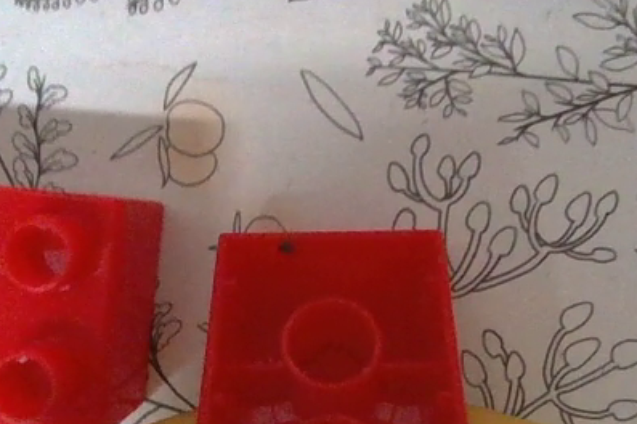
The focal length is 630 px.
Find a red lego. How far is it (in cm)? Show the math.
Pixel: (331, 378)
Endpoints: (199, 408), (464, 408)
Size in pixels = 464 - 199 = 265 px
Physical size: about 3.1 cm
Depth = focal length * physical size / size in pixels = 630 * 3.1 / 265 = 7.4 cm
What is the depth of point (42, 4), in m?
0.100
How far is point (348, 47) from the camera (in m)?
0.098
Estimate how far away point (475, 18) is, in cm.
9.7
